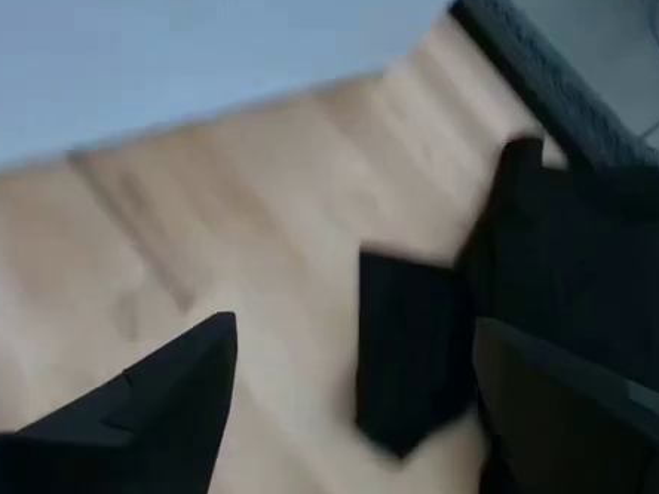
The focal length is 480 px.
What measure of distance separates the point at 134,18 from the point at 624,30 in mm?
2195

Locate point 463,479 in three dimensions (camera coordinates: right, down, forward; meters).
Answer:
(0.091, 0.158, 0.325)

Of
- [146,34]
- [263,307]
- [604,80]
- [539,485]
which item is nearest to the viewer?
[539,485]

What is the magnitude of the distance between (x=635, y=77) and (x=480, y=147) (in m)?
1.794

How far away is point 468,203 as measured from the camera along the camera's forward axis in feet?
1.313

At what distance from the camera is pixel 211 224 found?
1.050 feet

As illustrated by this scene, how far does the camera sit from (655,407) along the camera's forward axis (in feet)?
0.224

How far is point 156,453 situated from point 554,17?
6.877 feet

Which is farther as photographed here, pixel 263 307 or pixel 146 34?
pixel 263 307

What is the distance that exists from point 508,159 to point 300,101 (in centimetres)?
18.4

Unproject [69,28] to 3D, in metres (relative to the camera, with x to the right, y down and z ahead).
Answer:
(-0.112, -0.094, 0.203)

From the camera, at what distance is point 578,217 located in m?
0.374

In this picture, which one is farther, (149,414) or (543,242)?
(543,242)

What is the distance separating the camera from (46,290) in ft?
0.899

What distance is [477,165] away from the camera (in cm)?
41.6

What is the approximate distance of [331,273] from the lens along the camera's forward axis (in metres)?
0.339

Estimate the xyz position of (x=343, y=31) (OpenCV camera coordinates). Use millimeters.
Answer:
(9, -140, 316)

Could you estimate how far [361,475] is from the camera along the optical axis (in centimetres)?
30.3

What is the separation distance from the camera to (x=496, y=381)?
0.097 metres

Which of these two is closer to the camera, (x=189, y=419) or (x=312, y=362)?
(x=189, y=419)

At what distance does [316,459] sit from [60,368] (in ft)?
0.528

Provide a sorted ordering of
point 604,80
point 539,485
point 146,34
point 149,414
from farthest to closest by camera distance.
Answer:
point 604,80, point 146,34, point 539,485, point 149,414

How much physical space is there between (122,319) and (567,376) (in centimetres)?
26.3
